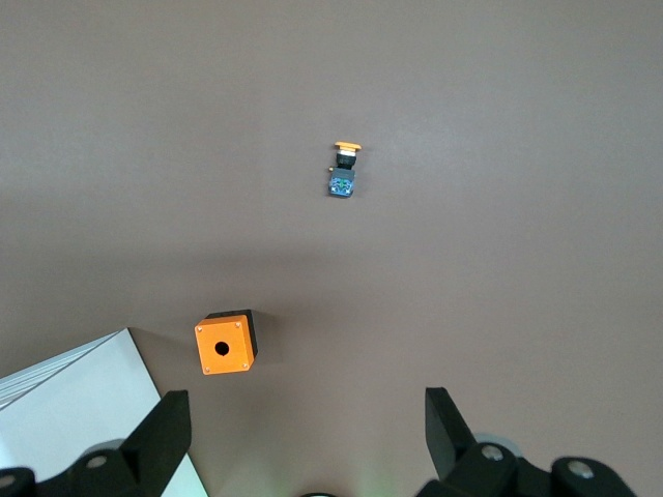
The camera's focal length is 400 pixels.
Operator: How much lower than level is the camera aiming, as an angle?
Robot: 81 deg
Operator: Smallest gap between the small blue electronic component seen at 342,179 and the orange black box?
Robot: 8.7 inches
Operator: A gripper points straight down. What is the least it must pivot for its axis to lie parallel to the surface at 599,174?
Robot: 90 deg
